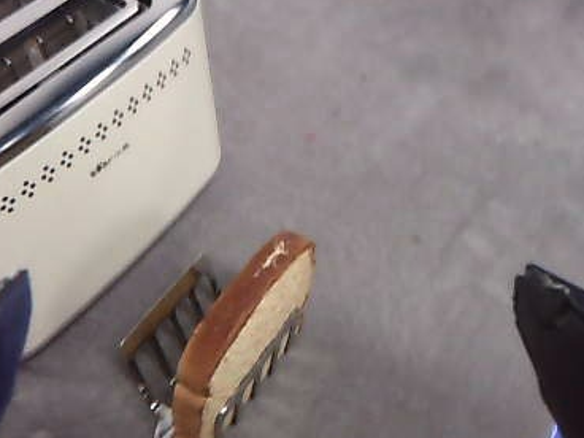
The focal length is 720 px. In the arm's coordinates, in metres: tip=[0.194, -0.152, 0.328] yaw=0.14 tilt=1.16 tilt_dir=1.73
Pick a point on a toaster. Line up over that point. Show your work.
Toaster: at (19, 121)
Where the gripper would land: below the image
Offset right in the image ≈ -0.142 m
Offset up in the image ≈ 0.203 m
Image right, in the arm's axes = (cos(yaw), sin(yaw)) = (cos(0.14), sin(0.14)) = (0.990, 0.140)
Image up, in the arm's axes = (-sin(yaw), cos(yaw)) = (-0.140, 0.990)
Move = offset right × image right + offset up × image up = -0.142 × (0.990, 0.140) + 0.203 × (-0.140, 0.990) = (-0.169, 0.181) m
Target = tip + move = (0.194, -0.152) + (-0.169, 0.181) = (0.025, 0.029) m
Length of the move = √((-0.169)² + 0.181²) = 0.248 m
Lined up before the move (within 0.02 m)? 0.248 ≥ 0.02, so no
